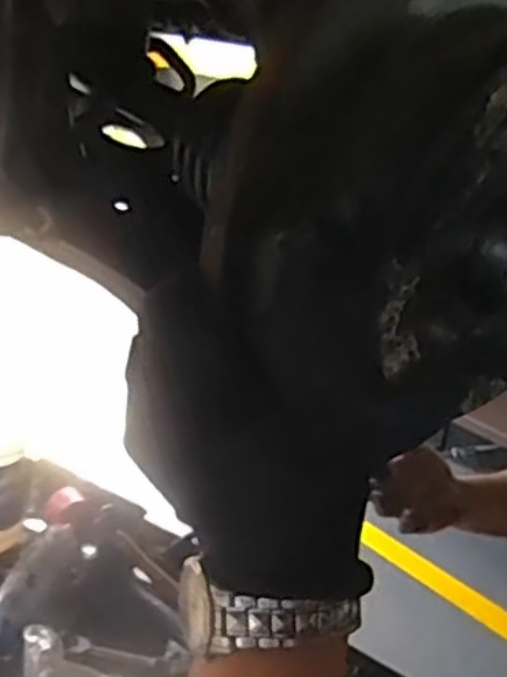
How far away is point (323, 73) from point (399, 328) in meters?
0.084

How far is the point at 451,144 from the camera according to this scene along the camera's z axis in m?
0.285

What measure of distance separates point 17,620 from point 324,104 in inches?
34.30

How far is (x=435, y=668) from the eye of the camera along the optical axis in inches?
95.41

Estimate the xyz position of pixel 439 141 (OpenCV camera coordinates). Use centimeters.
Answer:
(5.7, -5.8, 28.6)

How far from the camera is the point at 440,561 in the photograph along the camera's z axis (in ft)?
8.394

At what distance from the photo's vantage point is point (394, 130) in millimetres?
287

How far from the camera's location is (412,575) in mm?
2523

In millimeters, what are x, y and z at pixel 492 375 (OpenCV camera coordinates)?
(95, 17, 348)

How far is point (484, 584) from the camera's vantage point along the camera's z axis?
2506 mm

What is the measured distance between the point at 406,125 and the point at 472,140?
2.1 cm

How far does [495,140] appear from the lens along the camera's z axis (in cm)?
29.6

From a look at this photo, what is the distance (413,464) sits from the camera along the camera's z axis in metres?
0.898

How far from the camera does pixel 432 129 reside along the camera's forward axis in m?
0.286

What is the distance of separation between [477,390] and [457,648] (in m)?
2.276

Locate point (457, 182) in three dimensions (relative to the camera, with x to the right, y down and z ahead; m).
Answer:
(0.064, -0.047, 0.290)
